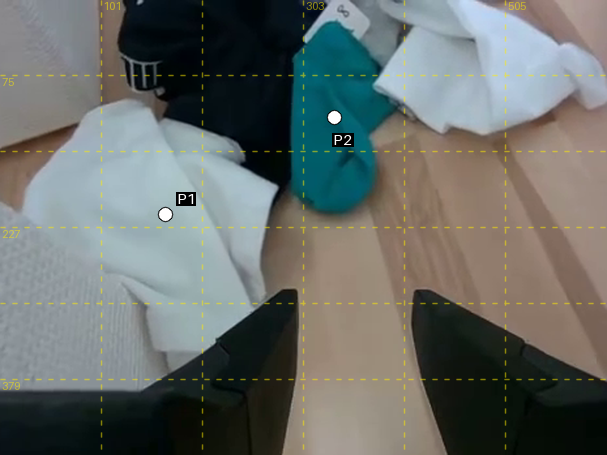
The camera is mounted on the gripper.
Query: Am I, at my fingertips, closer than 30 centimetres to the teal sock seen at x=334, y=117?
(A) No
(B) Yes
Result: (B) Yes
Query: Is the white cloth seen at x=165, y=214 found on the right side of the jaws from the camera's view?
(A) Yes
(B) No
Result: (B) No
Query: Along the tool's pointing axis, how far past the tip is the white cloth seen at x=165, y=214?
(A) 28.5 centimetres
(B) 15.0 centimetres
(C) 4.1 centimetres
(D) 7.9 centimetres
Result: (B) 15.0 centimetres
